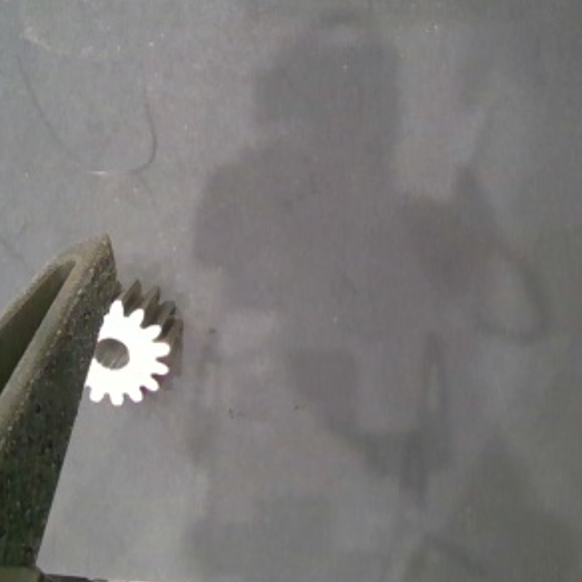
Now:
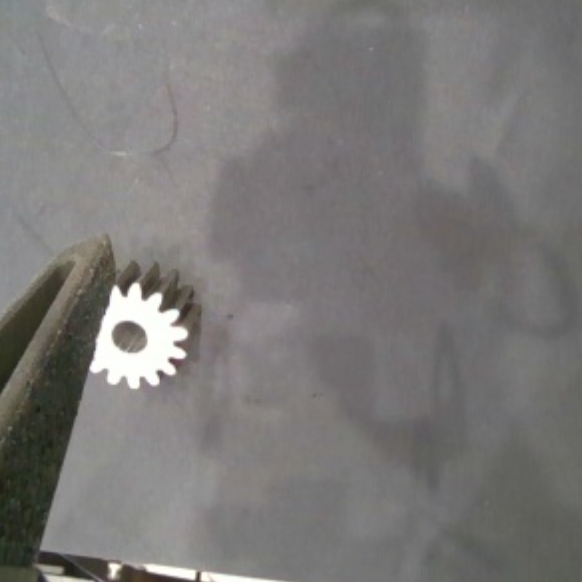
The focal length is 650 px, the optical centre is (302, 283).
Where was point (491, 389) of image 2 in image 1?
[470, 397]
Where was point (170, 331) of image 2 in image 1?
[152, 347]
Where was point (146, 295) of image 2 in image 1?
[128, 312]
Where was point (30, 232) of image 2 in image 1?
[11, 251]
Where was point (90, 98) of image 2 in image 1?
[69, 119]
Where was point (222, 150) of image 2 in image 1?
[200, 168]
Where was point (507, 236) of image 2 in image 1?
[481, 246]
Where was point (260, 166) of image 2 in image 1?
[238, 183]
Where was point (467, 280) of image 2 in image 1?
[444, 290]
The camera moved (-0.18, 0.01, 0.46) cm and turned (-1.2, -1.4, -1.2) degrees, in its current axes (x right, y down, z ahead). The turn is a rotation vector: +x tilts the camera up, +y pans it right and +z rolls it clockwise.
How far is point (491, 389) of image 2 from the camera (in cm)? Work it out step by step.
Match in image 1: (470, 397)
Lens distortion: small
Corrected for the turn = (470, 397) rotated by (1.2, 1.4, 1.2) degrees = (484, 387)
Shift in x = 484 - 491 = -7 px, too small to triangulate
Depth by eye ≈ 31.1 cm
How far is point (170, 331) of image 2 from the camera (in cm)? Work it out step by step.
Match in image 1: (152, 347)
Lens distortion: small
Corrected for the turn = (152, 347) rotated by (1.2, 1.4, 1.2) degrees = (168, 330)
Shift in x = 168 - 170 = -2 px, too small to triangulate
Depth by eye ≈ 27.6 cm
